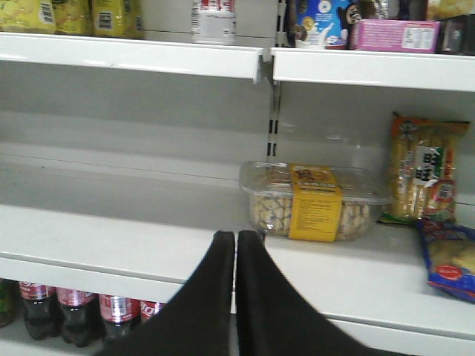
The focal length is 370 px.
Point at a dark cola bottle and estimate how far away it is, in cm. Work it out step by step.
Location: (119, 311)
Endpoints: (102, 320), (139, 320)
Size in the image = 139 - 102 = 37 px
Actual size ≈ 6.7 cm
Distance = focal length · actual size / size in the image = 370 · 6.7 / 37 = 67.0 cm
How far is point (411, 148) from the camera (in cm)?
66.7
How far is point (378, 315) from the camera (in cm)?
44.2
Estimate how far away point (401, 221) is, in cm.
67.0
